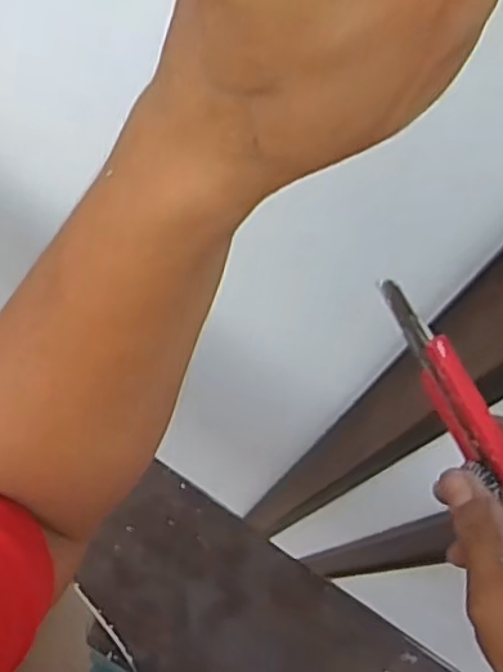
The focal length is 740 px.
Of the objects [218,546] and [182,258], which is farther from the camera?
[218,546]

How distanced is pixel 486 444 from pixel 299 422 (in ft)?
2.409

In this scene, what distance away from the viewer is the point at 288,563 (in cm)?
73.9

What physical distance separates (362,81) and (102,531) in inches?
24.95

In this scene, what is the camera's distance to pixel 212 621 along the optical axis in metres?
0.715

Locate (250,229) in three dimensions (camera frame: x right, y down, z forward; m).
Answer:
(-0.004, -0.125, 0.932)

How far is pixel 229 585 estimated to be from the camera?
2.387ft

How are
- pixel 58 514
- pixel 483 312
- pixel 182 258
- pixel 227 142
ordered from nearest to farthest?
pixel 227 142 < pixel 182 258 < pixel 58 514 < pixel 483 312

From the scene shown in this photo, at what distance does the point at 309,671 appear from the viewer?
27.83 inches

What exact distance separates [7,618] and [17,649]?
2.1 cm

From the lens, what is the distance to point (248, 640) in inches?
28.08

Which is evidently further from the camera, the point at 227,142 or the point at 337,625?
the point at 337,625

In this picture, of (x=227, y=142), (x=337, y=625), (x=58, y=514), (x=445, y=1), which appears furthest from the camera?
(x=337, y=625)

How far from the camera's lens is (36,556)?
313 millimetres

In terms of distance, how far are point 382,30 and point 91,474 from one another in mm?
221

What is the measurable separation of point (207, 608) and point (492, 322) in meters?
0.379

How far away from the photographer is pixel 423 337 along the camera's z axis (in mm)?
355

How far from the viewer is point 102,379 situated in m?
0.270

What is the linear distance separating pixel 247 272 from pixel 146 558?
39.4 centimetres

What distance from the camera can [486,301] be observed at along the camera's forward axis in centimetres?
62.5

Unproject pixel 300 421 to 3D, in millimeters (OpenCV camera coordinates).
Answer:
(69, 126, 1068)

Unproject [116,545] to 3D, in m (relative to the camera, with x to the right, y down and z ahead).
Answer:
(-0.137, 0.213, 0.721)
